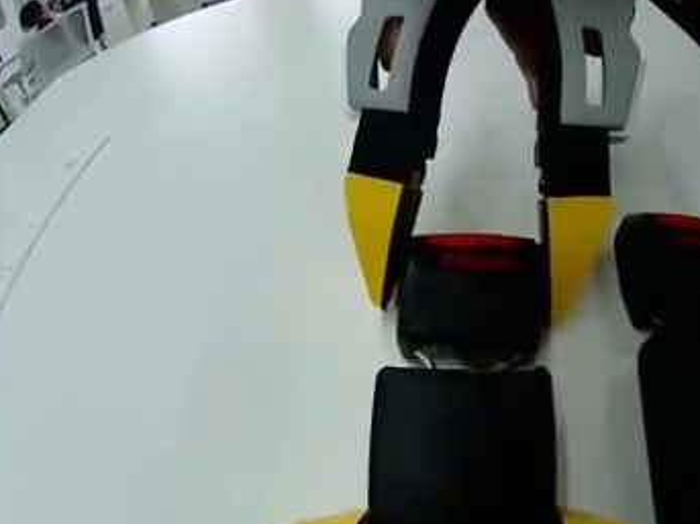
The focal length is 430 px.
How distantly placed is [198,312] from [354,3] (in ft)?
1.39

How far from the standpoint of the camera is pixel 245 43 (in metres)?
0.43

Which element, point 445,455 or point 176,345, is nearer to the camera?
point 445,455

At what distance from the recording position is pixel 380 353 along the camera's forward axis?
160mm

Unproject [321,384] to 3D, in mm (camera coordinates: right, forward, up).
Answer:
(-12, 158, -45)

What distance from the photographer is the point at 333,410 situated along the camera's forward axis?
15.0cm

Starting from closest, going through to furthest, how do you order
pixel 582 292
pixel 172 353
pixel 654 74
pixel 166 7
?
1. pixel 582 292
2. pixel 172 353
3. pixel 654 74
4. pixel 166 7

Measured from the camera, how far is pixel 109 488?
149 millimetres

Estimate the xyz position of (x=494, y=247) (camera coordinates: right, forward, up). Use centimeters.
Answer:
(4.8, 14.0, 0.5)

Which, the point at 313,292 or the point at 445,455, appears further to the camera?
the point at 313,292

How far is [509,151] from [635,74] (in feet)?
0.37

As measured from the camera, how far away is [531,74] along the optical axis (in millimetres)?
141

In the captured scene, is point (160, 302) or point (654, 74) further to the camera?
point (654, 74)

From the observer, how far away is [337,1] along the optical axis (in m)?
0.47

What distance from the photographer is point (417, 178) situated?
14.7cm

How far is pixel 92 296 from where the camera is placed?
22.4 centimetres

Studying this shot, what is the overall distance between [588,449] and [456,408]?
2.35 inches

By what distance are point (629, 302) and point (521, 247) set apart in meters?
0.05

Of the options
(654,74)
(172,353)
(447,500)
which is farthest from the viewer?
(654,74)

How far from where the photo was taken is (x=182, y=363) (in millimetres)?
179

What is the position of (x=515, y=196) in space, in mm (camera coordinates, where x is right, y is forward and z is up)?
(78, 197, 33)

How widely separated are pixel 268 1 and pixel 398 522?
668mm

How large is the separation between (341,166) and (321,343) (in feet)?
0.36
